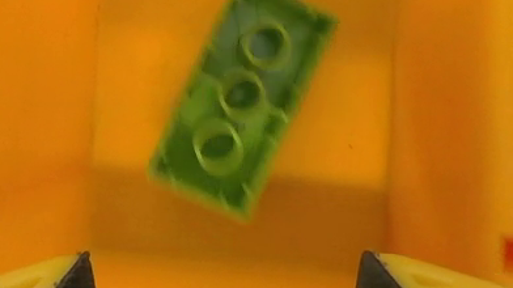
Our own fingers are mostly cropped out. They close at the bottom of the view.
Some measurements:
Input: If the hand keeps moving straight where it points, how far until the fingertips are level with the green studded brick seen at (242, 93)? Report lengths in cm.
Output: 6.4 centimeters
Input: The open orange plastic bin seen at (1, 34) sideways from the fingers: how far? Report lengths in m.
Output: left: 0.051 meters
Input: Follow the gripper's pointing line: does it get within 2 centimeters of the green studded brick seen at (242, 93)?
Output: yes
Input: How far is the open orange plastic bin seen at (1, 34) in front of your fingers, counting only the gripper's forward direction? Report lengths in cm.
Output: 4.3 centimeters
